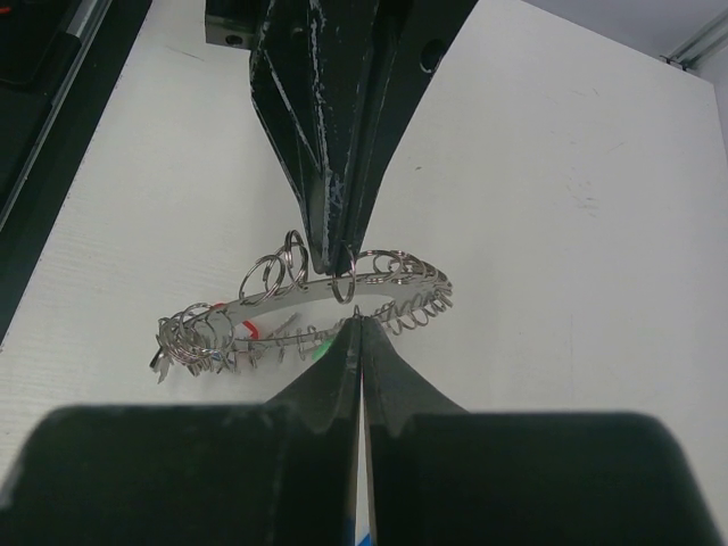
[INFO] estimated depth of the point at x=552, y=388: 40 cm
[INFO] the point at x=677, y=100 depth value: 59 cm
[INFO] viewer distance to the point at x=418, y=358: 37 cm
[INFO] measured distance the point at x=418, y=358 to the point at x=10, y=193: 33 cm
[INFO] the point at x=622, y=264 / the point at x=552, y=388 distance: 17 cm
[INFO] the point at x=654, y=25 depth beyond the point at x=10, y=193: 33 cm
